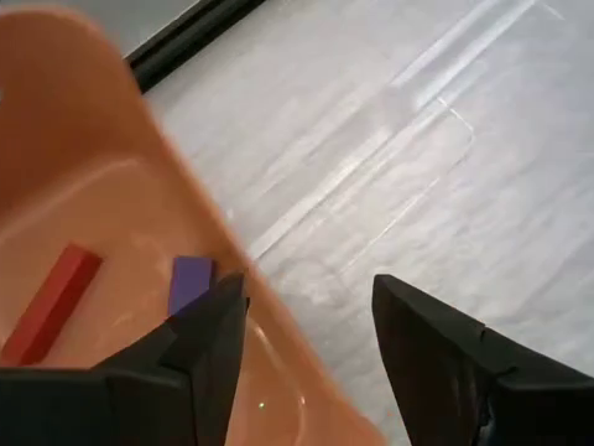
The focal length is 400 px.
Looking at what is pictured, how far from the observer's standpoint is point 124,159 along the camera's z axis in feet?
0.884

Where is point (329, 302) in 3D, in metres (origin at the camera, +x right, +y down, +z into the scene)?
(0.020, 0.051, 0.260)

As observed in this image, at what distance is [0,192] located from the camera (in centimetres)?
23.7

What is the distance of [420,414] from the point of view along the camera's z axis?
0.082 metres

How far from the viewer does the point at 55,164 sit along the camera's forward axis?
0.248 metres

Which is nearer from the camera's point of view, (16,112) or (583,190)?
(16,112)

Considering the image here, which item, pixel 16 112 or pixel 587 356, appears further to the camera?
pixel 587 356

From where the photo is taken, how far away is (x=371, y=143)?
284 millimetres

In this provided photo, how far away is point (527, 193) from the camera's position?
0.278 metres

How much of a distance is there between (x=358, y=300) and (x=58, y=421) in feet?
0.773

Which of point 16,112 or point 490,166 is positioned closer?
point 16,112

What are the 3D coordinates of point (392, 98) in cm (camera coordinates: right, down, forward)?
(6.7, -8.8, 29.2)

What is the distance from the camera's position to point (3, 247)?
256 mm

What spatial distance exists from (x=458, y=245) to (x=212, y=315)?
22.6 centimetres

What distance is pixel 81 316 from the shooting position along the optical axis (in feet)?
0.820

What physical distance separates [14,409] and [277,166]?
0.252m

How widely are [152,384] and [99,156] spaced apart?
0.833ft
